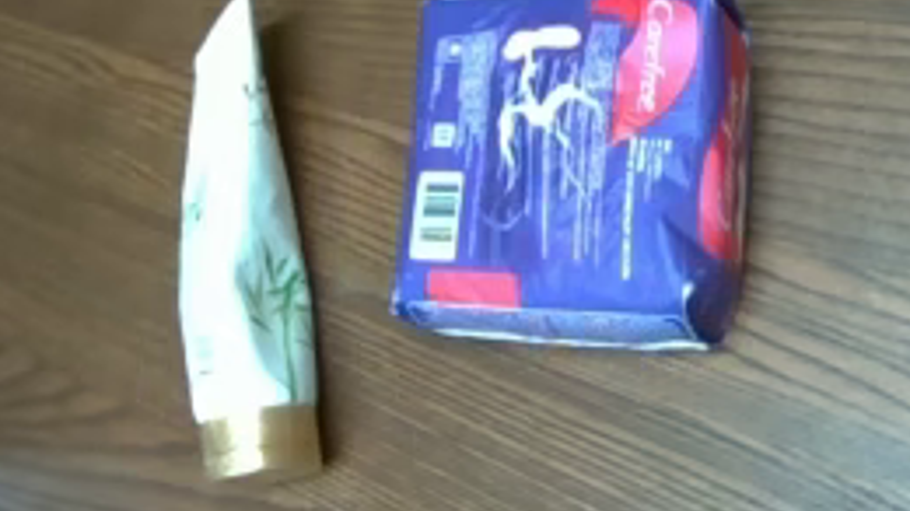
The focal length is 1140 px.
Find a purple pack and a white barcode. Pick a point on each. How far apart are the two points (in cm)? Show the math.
Purple pack: pixel (572, 239), depth ≈ 39.2 cm
White barcode: pixel (439, 197), depth ≈ 42.2 cm
Difference in the image plane ≈ 5.0 cm
Depth difference = 42.2 − 39.2 = 3.0 cm
Total distance = √(difference in the image plane² + depth difference²) = √(5.0² + 3.0²) = 5.8 cm
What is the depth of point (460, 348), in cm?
46.9
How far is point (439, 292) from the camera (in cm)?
41.7
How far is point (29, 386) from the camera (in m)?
0.569
